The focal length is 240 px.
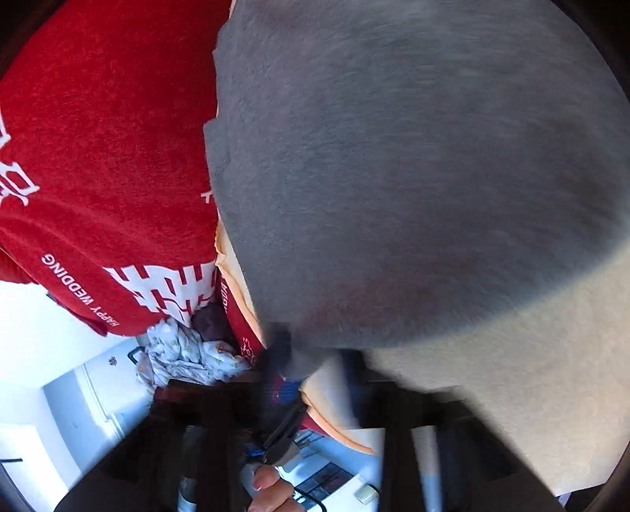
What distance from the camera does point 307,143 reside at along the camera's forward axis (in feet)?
0.366

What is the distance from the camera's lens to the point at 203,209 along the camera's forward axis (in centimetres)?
36.8

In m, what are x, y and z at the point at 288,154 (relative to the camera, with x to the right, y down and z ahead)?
(-0.011, -0.061, 0.123)

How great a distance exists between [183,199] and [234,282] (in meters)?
0.160

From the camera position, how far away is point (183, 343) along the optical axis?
2.069 feet

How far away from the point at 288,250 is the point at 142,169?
0.253 meters

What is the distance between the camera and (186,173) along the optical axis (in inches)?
11.57

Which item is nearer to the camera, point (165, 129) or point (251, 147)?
point (251, 147)

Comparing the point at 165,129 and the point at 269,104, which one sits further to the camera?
the point at 165,129

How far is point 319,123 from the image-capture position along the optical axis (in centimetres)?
10.2

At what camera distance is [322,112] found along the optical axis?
0.099m

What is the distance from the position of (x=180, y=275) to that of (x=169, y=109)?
347 millimetres

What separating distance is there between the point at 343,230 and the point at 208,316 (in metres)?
0.603

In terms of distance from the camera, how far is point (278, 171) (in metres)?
0.133

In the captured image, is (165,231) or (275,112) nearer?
(275,112)

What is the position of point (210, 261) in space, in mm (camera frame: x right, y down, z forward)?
(-206, -8, 482)

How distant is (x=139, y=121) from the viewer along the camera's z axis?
7.32 inches

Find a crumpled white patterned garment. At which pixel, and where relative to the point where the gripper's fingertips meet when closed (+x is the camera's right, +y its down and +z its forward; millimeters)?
(185,354), offset (-376, 238, 505)
